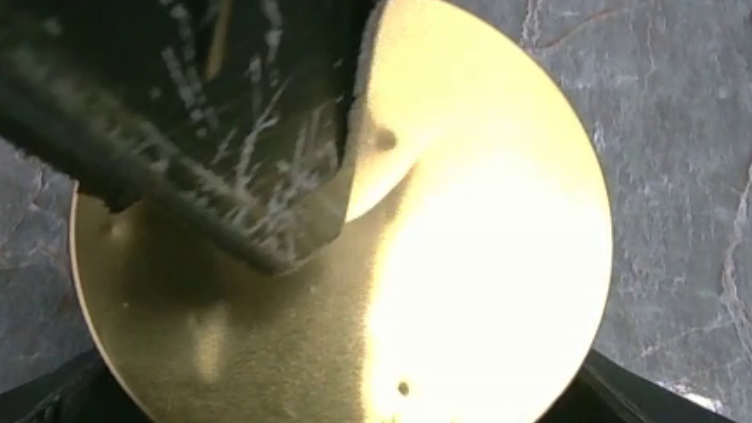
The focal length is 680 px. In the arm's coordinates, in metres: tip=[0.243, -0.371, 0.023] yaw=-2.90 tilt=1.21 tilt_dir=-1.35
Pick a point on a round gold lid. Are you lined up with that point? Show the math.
Round gold lid: pixel (361, 377)
Spot straight below the gripper: (342, 333)
Offset right in the picture ≈ 0.002 m
Offset up in the picture ≈ -0.018 m
Picture right, in the arm's axes = (cos(yaw), sin(yaw)) = (cos(-2.90), sin(-2.90)) = (-0.971, -0.239)
Picture up, in the arm's axes = (-sin(yaw), cos(yaw)) = (0.239, -0.971)
Move = offset right × picture right + offset up × picture up = 0.002 × (-0.971, -0.239) + (-0.018) × (0.239, -0.971) = (-0.006, 0.017) m
Target = tip + move = (0.243, -0.371) + (-0.006, 0.017) = (0.237, -0.354) m
Distance to move = √((-0.006)² + 0.017²) = 0.018 m
Lined up (within 0.02 m)? 0.018 < 0.02, so yes
